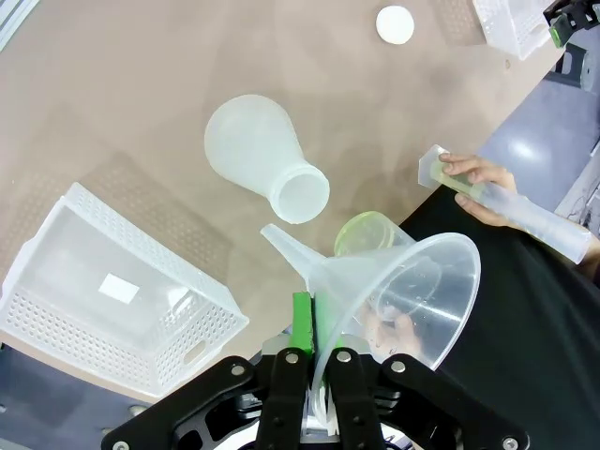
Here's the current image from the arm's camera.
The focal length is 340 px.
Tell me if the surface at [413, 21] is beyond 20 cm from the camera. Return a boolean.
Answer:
True
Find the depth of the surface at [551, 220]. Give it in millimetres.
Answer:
347 mm.
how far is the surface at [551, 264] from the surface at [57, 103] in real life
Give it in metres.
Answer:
0.690 m.
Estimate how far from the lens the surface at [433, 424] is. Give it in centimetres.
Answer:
8.1 cm.
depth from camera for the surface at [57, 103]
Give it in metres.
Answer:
0.275 m.
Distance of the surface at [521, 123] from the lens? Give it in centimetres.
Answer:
189.2 cm.
